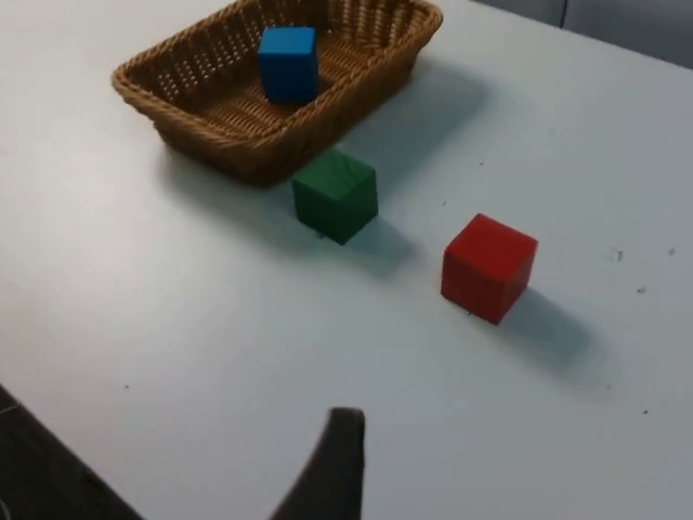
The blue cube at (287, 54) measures 0.06 meters across.
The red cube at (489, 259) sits 0.46 meters from the camera.
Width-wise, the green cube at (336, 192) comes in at 0.08 meters.
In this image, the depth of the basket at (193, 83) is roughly 0.67 meters.
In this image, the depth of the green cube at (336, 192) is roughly 0.52 meters.
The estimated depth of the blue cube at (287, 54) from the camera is 0.63 meters.
